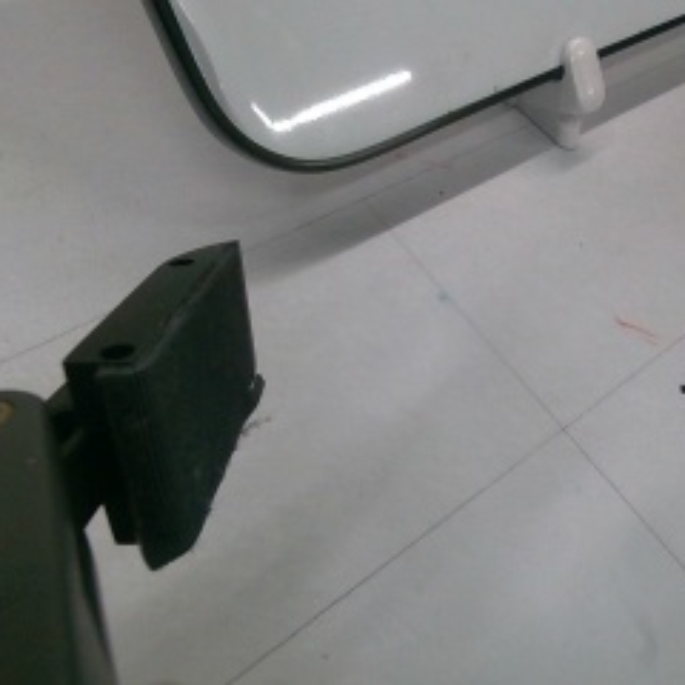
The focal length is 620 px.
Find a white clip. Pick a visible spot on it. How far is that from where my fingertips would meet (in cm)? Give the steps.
Where the fingertips would meet: at (464, 316), depth ≈ 10.8 cm
White clip: at (555, 107), depth ≈ 20.6 cm
Forward = object depth − fingertip depth = 20.6 − 10.8 = 9.8 cm
Right of the fingertips ≈ 3.5 cm
Down from the fingertips ≈ -7.4 cm
Total distance = √(forward² + right² + down²) = √(9.8² + 3.5² + (-7.4)²) = 12.8 cm
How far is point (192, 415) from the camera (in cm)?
8.3
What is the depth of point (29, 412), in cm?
7.1
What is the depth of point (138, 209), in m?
0.178
